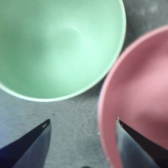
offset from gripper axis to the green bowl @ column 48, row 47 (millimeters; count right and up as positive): [-47, 43]
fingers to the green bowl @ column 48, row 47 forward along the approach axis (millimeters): 121
